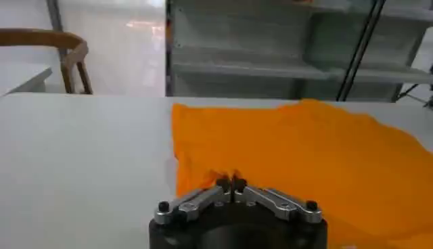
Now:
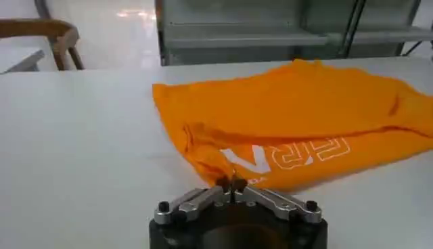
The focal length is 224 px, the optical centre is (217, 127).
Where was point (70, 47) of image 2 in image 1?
[78, 62]
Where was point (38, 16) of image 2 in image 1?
[51, 28]
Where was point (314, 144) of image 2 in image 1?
hidden
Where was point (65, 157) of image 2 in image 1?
[63, 199]
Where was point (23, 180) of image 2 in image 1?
[16, 225]
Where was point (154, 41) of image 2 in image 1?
[161, 60]
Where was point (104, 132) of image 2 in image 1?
[105, 170]
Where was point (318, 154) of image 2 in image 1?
hidden
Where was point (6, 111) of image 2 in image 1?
[8, 138]
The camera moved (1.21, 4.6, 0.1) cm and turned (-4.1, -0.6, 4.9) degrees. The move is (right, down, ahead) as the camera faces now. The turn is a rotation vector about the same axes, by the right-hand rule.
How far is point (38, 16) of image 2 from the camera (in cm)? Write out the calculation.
Same point in image 1: (51, 28)
Lens distortion: small
With the camera's turn undone = (51, 28) rotated by (4.1, 0.6, -4.9) degrees = (41, 24)
Shift in y = 24 − 16 = 8 px, too small to triangulate
Estimated depth ≈ 137.8 cm
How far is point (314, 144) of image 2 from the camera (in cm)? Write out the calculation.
Same point in image 1: hidden, so can't triangulate
Estimated depth ≈ 31.1 cm
